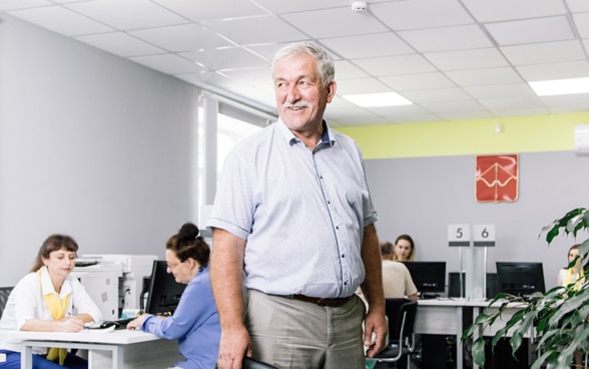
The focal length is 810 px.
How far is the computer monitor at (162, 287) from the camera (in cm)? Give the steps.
Edge pixels: (161, 260), (162, 314)
True size: about 35.7 cm
Size in pixels = sqrt((162 - 161)^2 + (314 - 260)^2) = 54 px
Depth = focal length * true size / size in pixels = 810 * 35.7 / 54 = 535.5 cm
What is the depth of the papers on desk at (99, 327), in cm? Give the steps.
Edge pixels: (81, 330), (115, 327)
True size: about 19.3 cm
Size in pixels = sqrt((115 - 81)^2 + (330 - 327)^2) = 34 px
Depth = focal length * true size / size in pixels = 810 * 19.3 / 34 = 459.8 cm
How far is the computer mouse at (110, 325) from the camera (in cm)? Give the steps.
Edge pixels: (99, 325), (119, 325)
True size: about 11.3 cm
Size in pixels = 119 - 99 = 20 px
Depth = focal length * true size / size in pixels = 810 * 11.3 / 20 = 457.6 cm
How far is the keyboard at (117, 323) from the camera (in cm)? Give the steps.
Edge pixels: (100, 324), (134, 319)
True size: about 19.7 cm
Size in pixels = sqrt((134 - 100)^2 + (324 - 319)^2) = 34 px
Depth = focal length * true size / size in pixels = 810 * 19.7 / 34 = 469.3 cm
